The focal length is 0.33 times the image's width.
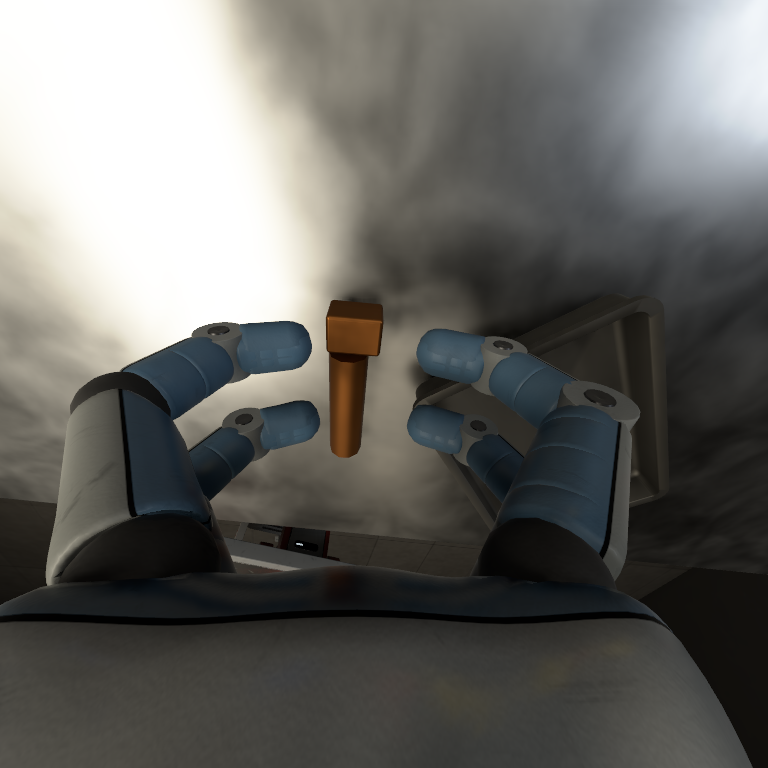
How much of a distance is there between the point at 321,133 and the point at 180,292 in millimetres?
107

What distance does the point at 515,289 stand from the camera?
0.161m

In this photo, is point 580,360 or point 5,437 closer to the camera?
point 580,360

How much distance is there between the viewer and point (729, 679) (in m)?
2.003

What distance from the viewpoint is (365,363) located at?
159mm

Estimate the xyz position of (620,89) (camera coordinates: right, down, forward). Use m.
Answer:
(0.096, -0.119, 0.118)

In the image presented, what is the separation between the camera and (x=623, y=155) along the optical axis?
12.9cm

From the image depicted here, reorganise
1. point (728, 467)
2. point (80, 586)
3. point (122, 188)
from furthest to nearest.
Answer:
point (728, 467) → point (122, 188) → point (80, 586)

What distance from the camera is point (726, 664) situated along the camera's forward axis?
202.9cm

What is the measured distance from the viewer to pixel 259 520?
27.6cm

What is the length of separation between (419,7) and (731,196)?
0.164 meters

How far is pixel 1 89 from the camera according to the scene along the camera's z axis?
11.3 centimetres

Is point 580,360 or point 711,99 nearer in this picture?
point 711,99

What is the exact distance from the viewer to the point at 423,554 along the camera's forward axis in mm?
2069

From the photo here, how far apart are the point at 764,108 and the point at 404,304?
0.557 feet

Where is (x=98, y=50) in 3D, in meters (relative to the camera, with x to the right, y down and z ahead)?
(-0.106, -0.124, 0.108)

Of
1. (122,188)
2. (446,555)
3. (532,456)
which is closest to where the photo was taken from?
(532,456)

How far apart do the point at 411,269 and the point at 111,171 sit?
141mm

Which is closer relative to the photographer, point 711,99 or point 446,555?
point 711,99

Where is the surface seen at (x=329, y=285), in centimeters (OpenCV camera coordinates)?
(-3.0, -5.3, 15.7)

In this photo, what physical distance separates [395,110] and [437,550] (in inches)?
92.26

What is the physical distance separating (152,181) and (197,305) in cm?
5.7

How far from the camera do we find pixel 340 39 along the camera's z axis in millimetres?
108
